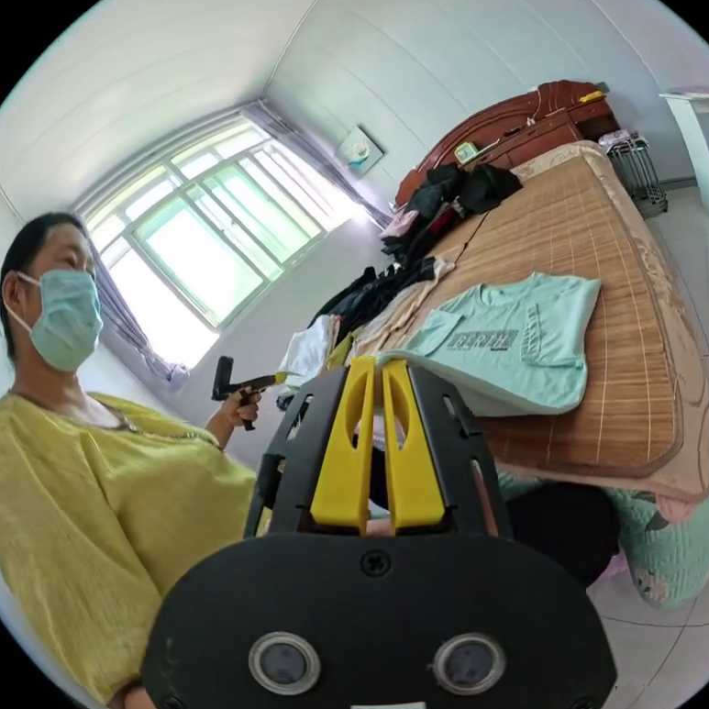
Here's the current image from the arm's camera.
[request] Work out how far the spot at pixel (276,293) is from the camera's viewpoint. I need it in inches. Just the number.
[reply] 94.4
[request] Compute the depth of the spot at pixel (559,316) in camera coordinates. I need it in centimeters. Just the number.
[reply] 43.4
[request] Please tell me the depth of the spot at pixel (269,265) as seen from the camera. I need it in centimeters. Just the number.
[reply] 245.3
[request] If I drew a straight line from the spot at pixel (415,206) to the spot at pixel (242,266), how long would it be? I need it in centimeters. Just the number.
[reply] 166.4
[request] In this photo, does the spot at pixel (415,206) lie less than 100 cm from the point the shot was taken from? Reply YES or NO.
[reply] NO.
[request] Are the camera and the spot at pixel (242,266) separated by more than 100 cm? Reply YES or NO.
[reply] YES.
